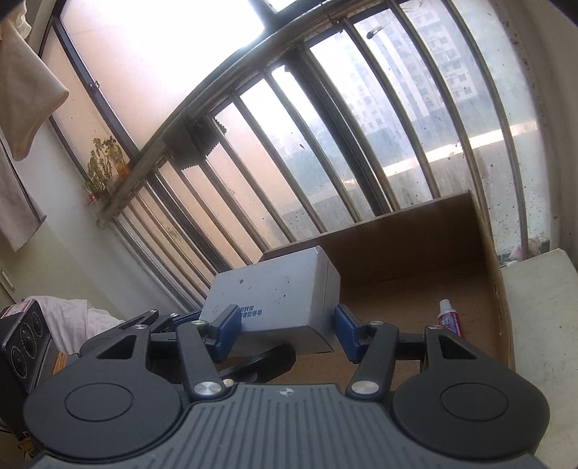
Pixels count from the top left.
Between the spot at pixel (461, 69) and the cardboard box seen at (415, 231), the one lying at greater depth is the spot at pixel (461, 69).
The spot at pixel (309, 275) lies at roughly 12.5 cm from the camera.
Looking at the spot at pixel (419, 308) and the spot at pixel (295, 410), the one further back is the spot at pixel (419, 308).
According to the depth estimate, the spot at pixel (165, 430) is 3.9 cm from the camera.
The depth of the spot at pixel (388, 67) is 48.9 cm.
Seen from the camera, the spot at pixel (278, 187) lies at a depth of 79.8 cm.
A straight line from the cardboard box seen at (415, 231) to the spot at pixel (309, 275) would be 28.7 cm long.
